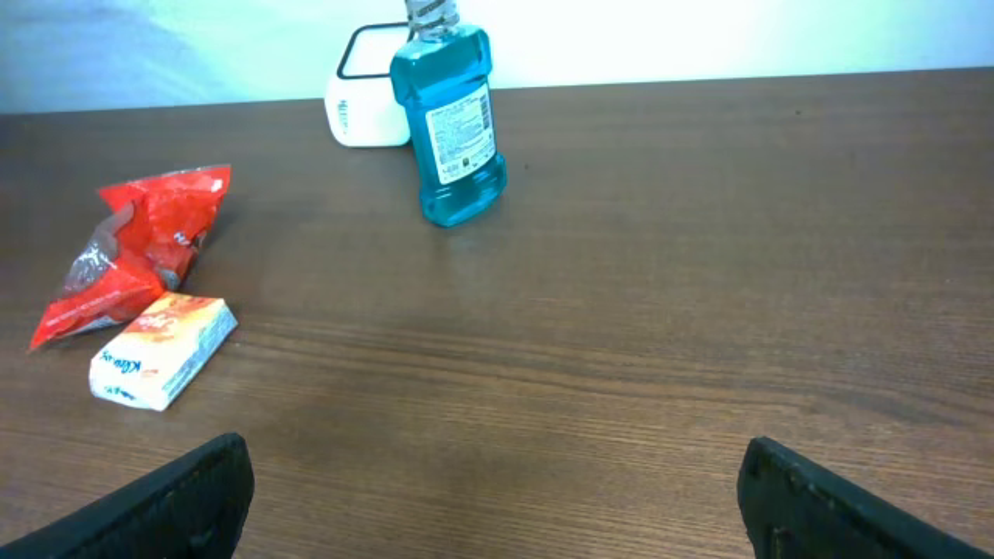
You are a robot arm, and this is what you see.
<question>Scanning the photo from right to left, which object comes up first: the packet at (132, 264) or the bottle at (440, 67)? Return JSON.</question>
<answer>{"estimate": "the bottle"}</answer>
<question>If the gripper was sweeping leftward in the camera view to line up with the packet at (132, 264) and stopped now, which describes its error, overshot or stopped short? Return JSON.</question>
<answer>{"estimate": "stopped short"}</answer>
